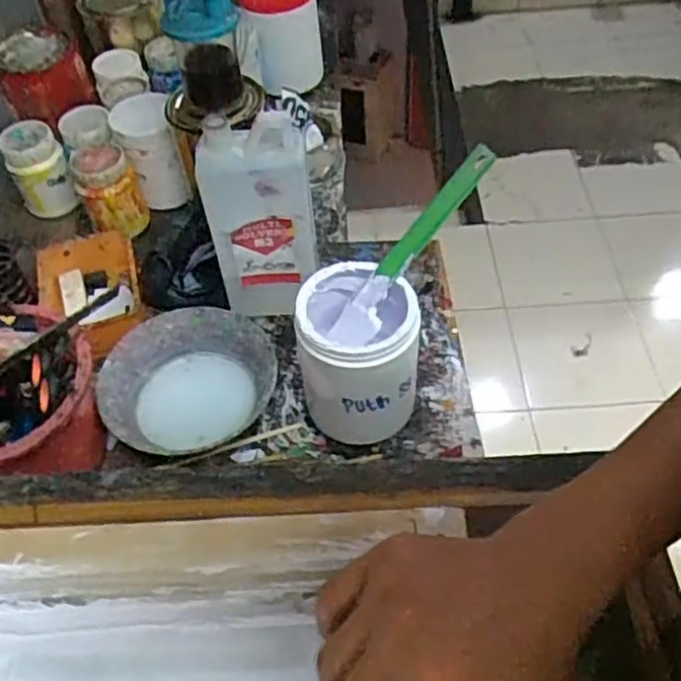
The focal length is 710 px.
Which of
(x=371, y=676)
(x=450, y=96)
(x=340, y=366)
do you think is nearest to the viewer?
(x=371, y=676)

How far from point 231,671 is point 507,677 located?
0.587ft

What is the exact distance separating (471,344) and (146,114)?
118.0 centimetres

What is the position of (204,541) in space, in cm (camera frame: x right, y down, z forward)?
(-7.7, 11.4, 40.2)

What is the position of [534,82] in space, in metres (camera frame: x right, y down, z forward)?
(0.623, -0.829, 2.277)

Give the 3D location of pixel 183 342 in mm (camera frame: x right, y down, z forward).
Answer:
(-153, 2, 689)

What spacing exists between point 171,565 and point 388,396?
252 mm

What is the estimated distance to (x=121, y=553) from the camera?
0.398 m

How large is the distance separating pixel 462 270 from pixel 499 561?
1.559 meters

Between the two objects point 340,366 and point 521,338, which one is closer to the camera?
point 340,366

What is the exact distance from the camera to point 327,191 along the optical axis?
0.887 m

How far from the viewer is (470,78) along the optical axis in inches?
91.87

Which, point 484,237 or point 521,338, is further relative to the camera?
point 484,237

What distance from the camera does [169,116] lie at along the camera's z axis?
2.505ft

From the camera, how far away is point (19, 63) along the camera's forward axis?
2.743 feet

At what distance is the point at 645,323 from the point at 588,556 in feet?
5.123

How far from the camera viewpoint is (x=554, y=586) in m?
0.296

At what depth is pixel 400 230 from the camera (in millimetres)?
2385

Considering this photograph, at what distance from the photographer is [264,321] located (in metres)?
0.745

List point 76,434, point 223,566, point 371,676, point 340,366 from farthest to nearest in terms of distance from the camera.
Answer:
point 76,434 → point 340,366 → point 223,566 → point 371,676

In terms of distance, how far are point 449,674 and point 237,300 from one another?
20.18 inches

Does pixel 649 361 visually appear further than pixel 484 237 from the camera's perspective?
No

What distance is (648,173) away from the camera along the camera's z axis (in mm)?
1988
